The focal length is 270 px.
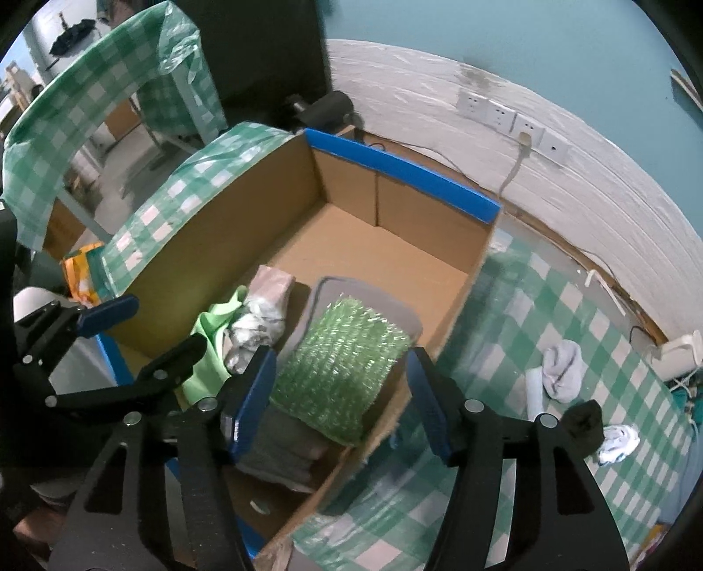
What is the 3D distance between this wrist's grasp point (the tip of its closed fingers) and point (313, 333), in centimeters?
8.8

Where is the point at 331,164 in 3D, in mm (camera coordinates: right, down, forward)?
(-10, -136, 287)

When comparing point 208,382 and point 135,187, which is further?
point 135,187

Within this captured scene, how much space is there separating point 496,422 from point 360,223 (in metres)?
0.292

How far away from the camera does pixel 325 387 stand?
0.179 meters

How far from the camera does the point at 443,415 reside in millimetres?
71

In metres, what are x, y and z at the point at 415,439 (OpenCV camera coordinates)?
(0.066, 0.135, 0.203)

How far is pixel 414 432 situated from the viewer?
207 millimetres

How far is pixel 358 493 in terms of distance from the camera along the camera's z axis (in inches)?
7.31

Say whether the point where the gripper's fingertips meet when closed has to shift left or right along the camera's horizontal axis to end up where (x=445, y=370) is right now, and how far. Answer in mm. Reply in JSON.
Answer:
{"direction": "right", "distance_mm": 97}

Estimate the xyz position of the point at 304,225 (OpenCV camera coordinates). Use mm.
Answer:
(-45, -75, 338)

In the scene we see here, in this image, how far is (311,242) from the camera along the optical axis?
32.5 centimetres

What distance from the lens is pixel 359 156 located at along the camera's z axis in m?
0.249

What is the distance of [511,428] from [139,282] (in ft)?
0.888

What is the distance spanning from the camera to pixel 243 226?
0.901ft

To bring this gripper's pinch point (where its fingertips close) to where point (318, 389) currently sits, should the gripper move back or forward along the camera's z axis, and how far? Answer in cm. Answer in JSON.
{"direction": "forward", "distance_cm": 4.9}

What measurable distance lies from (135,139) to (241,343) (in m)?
2.289

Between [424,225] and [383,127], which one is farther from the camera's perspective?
[383,127]

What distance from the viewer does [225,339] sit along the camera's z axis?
22.2 cm

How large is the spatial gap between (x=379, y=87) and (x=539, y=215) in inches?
26.19

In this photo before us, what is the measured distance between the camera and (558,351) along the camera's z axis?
0.195 metres

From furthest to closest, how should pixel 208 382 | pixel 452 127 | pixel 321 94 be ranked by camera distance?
1. pixel 321 94
2. pixel 452 127
3. pixel 208 382

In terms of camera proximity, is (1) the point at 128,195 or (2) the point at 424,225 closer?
(2) the point at 424,225

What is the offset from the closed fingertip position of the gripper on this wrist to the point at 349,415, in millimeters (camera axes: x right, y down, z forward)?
(5, 52, 40)

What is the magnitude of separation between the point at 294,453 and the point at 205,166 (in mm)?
469

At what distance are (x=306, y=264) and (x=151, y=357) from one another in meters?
0.212

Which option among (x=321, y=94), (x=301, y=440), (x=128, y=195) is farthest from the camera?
(x=128, y=195)
